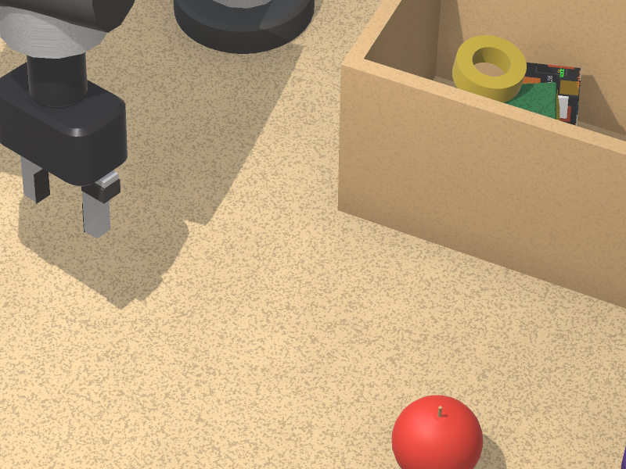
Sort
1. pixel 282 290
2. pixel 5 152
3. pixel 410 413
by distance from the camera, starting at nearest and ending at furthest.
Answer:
pixel 410 413 → pixel 282 290 → pixel 5 152

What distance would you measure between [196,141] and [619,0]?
387 millimetres

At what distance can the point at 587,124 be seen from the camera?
167.0 cm

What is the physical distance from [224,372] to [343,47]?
1.286 feet

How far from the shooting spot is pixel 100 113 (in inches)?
53.34

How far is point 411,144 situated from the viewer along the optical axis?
1.507m

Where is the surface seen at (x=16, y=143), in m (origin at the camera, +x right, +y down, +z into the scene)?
(-0.220, -0.067, 1.389)

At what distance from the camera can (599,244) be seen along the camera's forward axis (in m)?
1.493

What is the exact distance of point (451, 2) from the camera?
163.9 cm

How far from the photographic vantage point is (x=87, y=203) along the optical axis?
140.9 cm

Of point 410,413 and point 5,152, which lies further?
point 5,152

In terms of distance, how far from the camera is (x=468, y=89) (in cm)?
152.4

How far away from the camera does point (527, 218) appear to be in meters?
1.508

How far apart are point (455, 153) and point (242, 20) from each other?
0.311 m

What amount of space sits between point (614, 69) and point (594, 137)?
206mm

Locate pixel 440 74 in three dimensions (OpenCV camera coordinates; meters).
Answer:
(0.115, -0.145, 1.707)

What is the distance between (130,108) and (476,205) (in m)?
0.350

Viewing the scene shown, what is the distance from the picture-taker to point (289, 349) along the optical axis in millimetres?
1503

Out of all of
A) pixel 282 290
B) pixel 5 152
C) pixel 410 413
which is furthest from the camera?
pixel 5 152

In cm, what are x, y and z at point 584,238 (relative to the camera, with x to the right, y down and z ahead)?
(21.6, 0.3, 149.5)

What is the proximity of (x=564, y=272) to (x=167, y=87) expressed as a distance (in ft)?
1.350

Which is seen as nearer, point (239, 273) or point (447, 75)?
point (239, 273)

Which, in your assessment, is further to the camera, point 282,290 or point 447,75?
point 447,75
